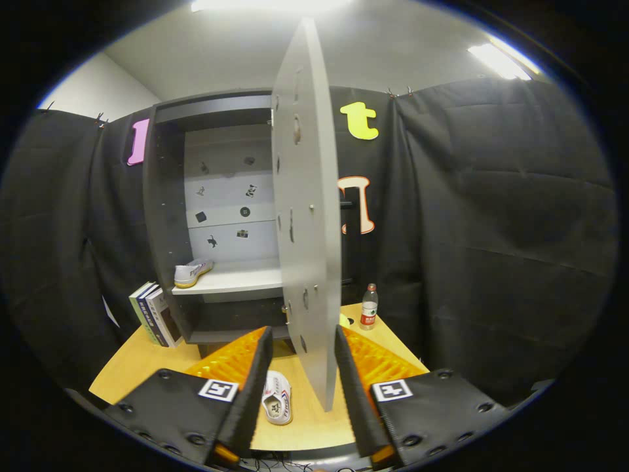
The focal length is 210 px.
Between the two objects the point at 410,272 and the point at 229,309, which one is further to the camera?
the point at 410,272

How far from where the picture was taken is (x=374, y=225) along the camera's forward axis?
1.03 m

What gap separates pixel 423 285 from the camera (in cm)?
101.3

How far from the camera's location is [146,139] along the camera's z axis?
15.76 inches

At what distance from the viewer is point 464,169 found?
78.4cm

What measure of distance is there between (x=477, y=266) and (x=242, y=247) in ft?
3.37

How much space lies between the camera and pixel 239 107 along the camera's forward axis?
19.31 inches

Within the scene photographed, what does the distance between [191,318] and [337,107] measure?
1.24 m

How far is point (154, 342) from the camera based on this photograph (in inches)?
22.46

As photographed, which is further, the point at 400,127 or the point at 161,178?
the point at 400,127

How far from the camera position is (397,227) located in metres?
1.02

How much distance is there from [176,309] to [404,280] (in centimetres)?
105.0

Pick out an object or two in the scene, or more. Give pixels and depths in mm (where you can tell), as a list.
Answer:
- table (146,360)
- shelf (241,278): 589 mm
- shoe cabinet (166,216): 532 mm

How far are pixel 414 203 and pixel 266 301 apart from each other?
34.48 inches

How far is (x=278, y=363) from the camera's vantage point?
0.56 m

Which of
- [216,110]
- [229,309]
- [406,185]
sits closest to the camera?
[216,110]

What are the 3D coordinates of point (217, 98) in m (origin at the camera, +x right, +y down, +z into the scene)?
(-0.276, -0.465, 0.449)

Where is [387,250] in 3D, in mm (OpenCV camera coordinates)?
(369, 79, 1038)
